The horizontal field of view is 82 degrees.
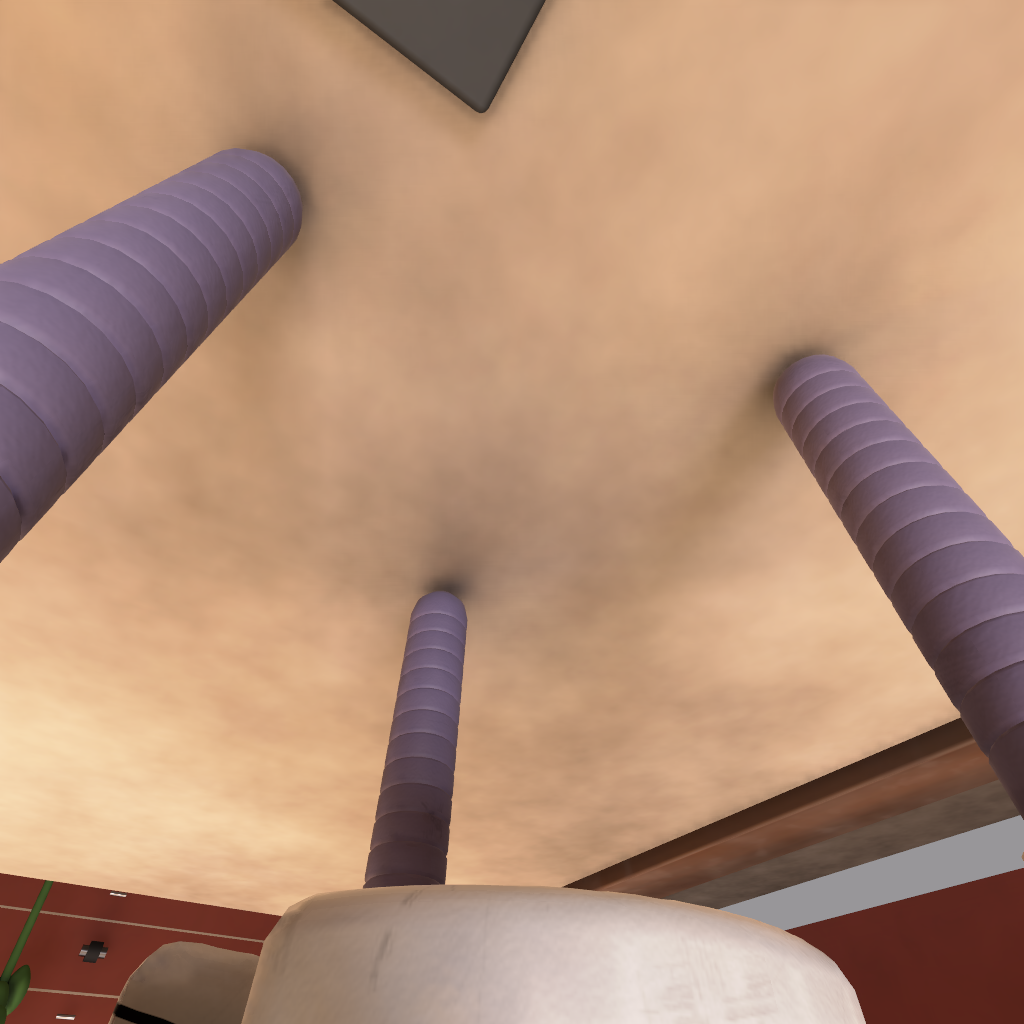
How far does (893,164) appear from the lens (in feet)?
0.340

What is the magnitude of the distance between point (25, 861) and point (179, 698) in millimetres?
249

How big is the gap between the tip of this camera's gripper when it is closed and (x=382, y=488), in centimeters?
3.9

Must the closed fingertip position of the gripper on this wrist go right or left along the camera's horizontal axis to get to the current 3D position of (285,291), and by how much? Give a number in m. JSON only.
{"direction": "left", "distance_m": 0.045}

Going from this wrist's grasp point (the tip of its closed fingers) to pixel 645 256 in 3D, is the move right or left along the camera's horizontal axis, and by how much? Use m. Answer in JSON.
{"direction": "right", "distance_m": 0.027}

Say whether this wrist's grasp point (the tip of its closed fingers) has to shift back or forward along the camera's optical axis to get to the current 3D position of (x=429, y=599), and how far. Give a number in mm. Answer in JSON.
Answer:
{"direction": "forward", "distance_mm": 31}

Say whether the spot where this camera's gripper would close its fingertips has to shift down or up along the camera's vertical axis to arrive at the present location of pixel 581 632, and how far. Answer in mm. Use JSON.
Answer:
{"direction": "down", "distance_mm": 61}

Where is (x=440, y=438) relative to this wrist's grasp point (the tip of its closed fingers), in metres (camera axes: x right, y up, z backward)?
(-0.017, -0.003, -0.004)

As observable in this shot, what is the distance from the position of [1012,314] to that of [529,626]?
0.479 ft

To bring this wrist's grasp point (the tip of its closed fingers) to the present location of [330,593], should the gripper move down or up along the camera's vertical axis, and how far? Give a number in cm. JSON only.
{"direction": "down", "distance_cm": 4.6}

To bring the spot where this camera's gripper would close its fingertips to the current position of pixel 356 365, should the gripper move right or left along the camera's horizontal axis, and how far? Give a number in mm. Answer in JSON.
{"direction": "left", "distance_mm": 34}

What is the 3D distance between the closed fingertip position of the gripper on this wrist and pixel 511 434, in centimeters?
0.4

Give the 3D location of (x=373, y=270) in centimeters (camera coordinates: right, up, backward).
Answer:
(-2.8, 4.8, -11.6)

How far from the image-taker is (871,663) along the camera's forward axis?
0.688 ft

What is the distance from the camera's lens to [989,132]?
0.100 meters

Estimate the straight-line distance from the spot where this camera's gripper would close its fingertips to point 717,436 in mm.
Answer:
51

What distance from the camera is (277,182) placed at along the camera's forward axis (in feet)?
0.311

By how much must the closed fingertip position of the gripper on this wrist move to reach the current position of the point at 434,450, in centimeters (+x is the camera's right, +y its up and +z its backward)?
(-1.9, -0.5, -0.6)

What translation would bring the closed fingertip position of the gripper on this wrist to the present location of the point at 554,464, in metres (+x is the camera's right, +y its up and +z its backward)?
(0.011, -0.009, -0.009)

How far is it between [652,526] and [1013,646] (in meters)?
0.098
